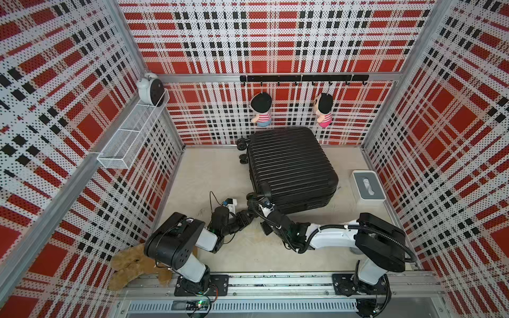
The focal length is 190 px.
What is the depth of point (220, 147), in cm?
129.8
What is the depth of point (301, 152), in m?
0.91
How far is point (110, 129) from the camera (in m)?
0.70
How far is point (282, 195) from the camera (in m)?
0.76
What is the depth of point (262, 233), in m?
0.77
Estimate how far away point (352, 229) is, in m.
0.50
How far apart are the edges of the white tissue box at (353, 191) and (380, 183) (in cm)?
16.0
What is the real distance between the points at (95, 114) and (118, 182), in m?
0.26
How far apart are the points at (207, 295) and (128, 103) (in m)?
0.82
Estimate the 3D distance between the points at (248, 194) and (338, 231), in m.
0.39
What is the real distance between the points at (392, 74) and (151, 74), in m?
1.08
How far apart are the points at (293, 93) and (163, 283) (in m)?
1.02
